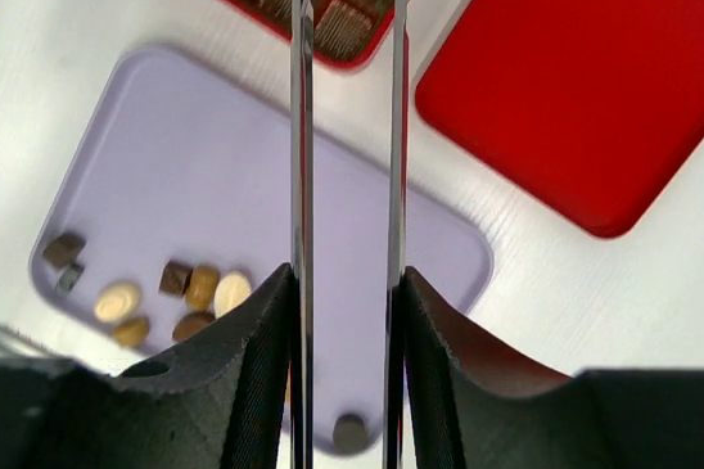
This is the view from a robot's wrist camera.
- Which half of the photo would you search to find the part of the lilac tray near x=179, y=172, right or left?
- left
- Where should a text box go to avoid covering the lilac tray near x=179, y=172, left or right?
- right
